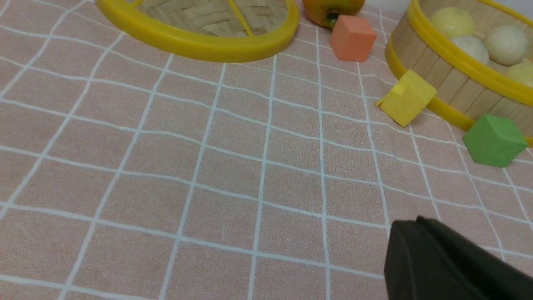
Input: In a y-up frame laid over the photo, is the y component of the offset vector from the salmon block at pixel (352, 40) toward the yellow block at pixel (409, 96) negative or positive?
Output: negative
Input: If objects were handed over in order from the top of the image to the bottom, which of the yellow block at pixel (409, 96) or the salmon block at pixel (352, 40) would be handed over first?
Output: the salmon block
